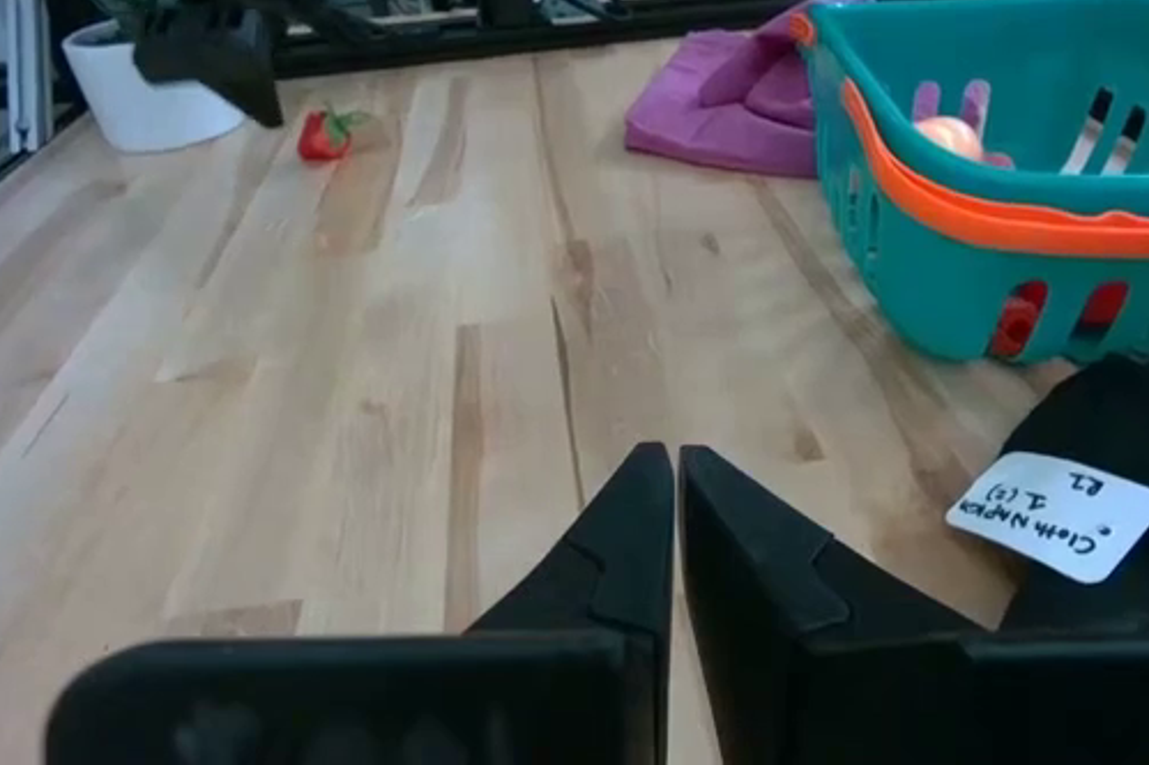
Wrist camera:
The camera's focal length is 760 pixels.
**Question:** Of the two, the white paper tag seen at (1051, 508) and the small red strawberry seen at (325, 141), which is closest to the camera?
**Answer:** The closer one is the white paper tag.

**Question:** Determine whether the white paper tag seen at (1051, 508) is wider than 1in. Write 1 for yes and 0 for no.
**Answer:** 1

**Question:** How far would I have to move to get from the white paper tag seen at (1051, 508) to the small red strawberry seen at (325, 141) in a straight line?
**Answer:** My estimate is 466mm.

